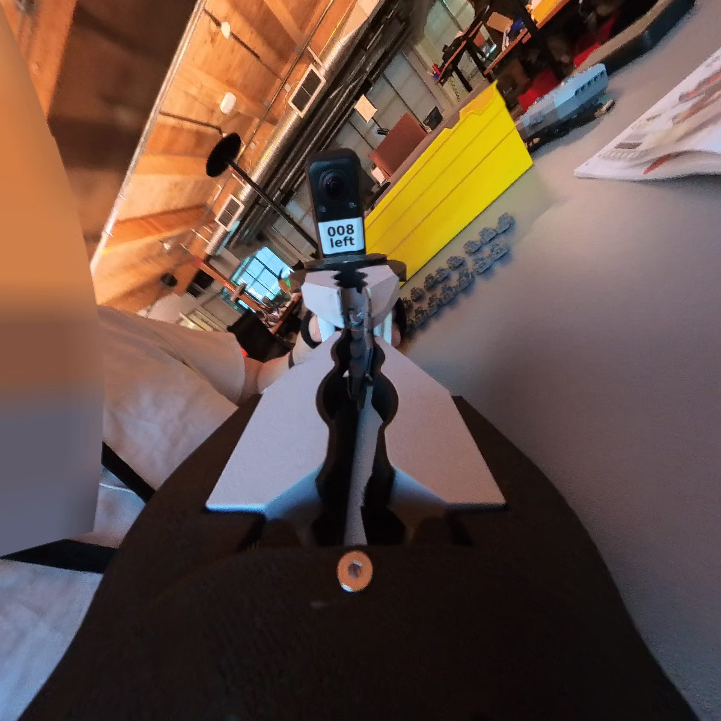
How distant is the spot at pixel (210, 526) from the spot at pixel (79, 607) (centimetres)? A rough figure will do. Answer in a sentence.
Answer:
The actual distance between the spot at pixel (79, 607) and the spot at pixel (210, 526) is close to 25 centimetres.
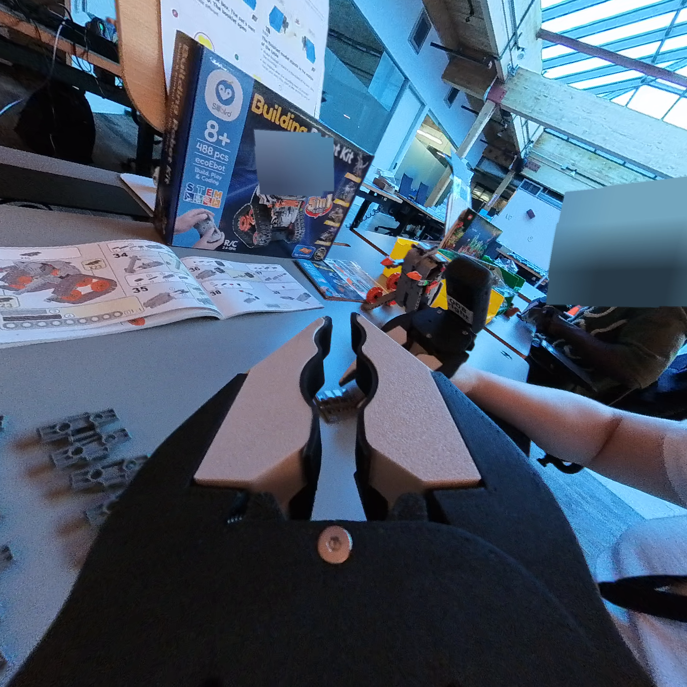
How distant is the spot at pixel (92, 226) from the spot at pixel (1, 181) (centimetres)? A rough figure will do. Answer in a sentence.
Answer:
The actual distance between the spot at pixel (1, 181) and the spot at pixel (92, 226) is close to 11 centimetres.
